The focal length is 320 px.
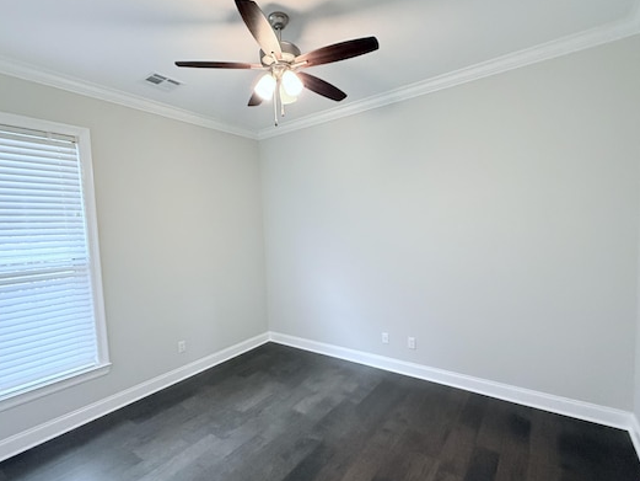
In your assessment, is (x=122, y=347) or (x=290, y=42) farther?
(x=122, y=347)

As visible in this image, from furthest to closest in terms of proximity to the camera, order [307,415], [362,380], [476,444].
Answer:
[362,380], [307,415], [476,444]

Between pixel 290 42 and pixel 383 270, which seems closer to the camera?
pixel 290 42

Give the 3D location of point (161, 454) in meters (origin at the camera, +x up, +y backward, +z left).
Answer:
(-1.46, -2.16, 1.08)

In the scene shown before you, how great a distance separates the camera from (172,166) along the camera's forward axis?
3.21 meters

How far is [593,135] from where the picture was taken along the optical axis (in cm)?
224

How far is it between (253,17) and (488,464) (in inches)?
109

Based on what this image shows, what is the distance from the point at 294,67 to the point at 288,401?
8.37 feet

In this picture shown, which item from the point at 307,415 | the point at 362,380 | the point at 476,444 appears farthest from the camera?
the point at 362,380

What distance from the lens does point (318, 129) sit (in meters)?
3.60

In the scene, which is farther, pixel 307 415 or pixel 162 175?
pixel 162 175

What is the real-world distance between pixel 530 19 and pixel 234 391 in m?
3.61

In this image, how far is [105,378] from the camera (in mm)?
2702

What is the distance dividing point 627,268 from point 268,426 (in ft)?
9.09

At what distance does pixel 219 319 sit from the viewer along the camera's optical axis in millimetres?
3637

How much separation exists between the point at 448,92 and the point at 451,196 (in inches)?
34.7

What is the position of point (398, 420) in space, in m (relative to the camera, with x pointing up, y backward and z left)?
(-1.39, -2.46, -0.61)

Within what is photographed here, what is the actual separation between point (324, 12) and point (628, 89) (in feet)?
6.66

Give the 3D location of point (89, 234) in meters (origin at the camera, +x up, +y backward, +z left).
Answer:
(0.05, -2.63, 1.88)

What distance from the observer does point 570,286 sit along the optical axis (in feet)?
7.75

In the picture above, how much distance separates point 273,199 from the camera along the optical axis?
4.06 meters

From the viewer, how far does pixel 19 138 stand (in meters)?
2.30

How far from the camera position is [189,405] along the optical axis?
2.77 m
